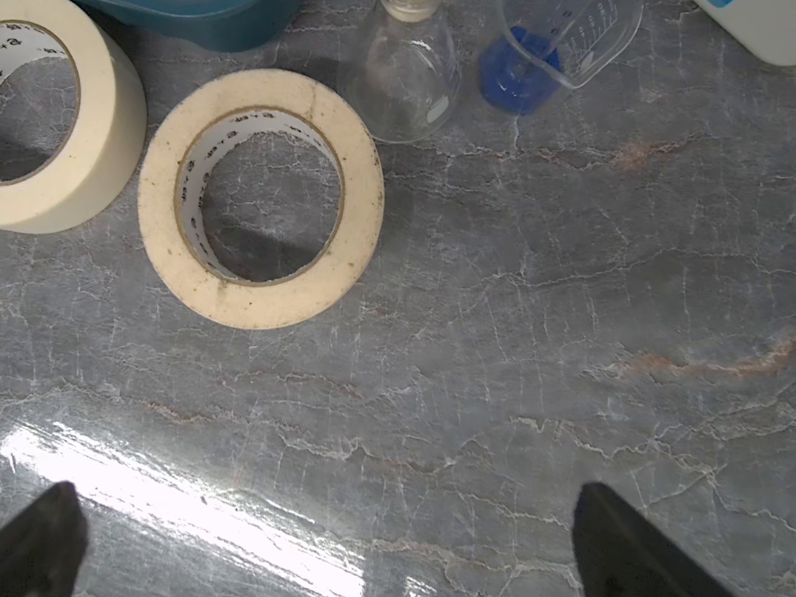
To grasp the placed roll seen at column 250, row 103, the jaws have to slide left.
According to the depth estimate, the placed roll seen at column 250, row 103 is 24.3 centimeters from the camera.
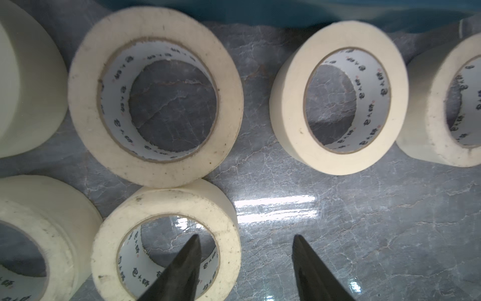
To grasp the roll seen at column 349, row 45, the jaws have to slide right.
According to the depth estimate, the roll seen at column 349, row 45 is 13.2 centimeters from the camera.
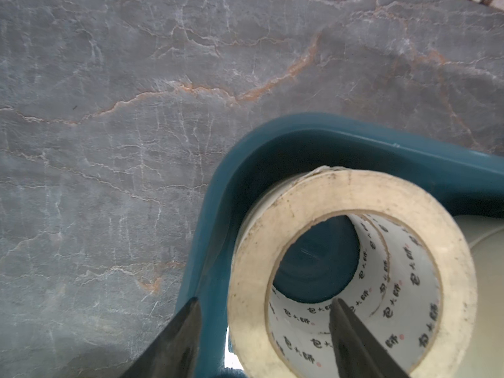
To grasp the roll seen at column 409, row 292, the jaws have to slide right.
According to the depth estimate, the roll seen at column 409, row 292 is 11.1 centimeters from the camera.
